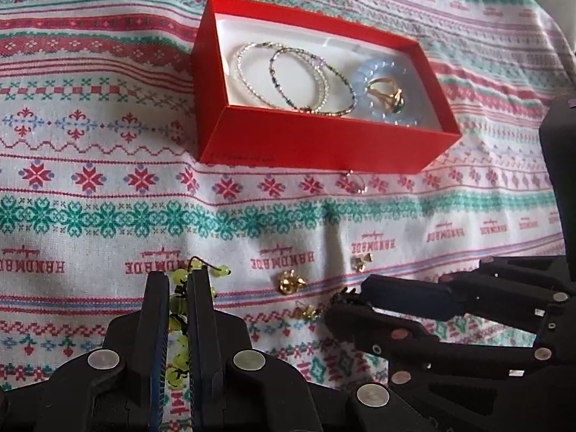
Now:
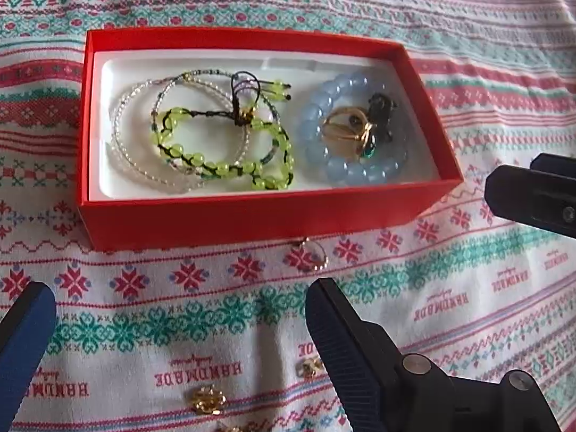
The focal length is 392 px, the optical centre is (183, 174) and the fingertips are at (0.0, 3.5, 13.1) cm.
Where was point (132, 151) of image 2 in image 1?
[247, 84]
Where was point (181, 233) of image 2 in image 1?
[276, 147]
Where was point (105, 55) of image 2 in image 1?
[221, 16]
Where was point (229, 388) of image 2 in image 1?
[305, 273]
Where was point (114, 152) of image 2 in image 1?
[236, 81]
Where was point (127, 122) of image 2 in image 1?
[243, 64]
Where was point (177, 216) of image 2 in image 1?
[284, 128]
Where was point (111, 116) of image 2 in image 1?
[228, 59]
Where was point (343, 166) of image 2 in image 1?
[382, 116]
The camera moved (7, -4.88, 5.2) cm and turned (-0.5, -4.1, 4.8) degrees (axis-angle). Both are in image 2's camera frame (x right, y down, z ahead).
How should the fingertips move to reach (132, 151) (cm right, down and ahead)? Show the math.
Same point in image 1: (247, 84)
Lens distortion: small
Corrected for the turn = (247, 84) rotated by (0.5, 4.1, -4.8) degrees = (268, 73)
Parallax in x = 268 - 132 = 136 px
Pixels from centre = 268 - 183 = 85 px
Depth = (focal length × move right - pixels from centre × move ahead) / parallax = (392 × 7 - 85 × 5.2) / 136 = (2744 - 442) / 136 = 2302 / 136 = 16.9 cm
Right of the camera = (x - centre x) × depth / focal length = (132 - 183) × 16.9 / 392 = -2.2 cm
Down from the camera = (y - centre y) × depth / focal length = (151 - 174) × 16.9 / 392 = -1.0 cm
From the fingertips = (right, down, depth) - fingertips = (-2.2, -1.0, 16.9) - (0.0, 3.5, 13.1) = (-2.2, -4.5, 3.8) cm
Between the fingers? no
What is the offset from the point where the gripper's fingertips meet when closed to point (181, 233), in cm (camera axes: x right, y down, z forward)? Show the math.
Same point in image 1: (276, 147)
Lens distortion: small
Corrected for the turn = (276, 147) rotated by (0.5, 4.1, -4.8) degrees = (303, 134)
Parallax in x = 303 - 181 = 122 px
Pixels from centre = 303 - 183 = 120 px
Depth = (focal length × move right - pixels from centre × move ahead) / parallax = (392 × 7 - 120 × 5.2) / 122 = (2744 - 624) / 122 = 2120 / 122 = 17.4 cm
Right of the camera = (x - centre x) × depth / focal length = (181 - 183) × 17.4 / 392 = -0.1 cm
Down from the camera = (y - centre y) × depth / focal length = (233 - 174) × 17.4 / 392 = 2.6 cm
From the fingertips = (right, down, depth) - fingertips = (-0.1, 2.6, 17.4) - (0.0, 3.5, 13.1) = (-0.1, -0.9, 4.3) cm
Between the fingers? no
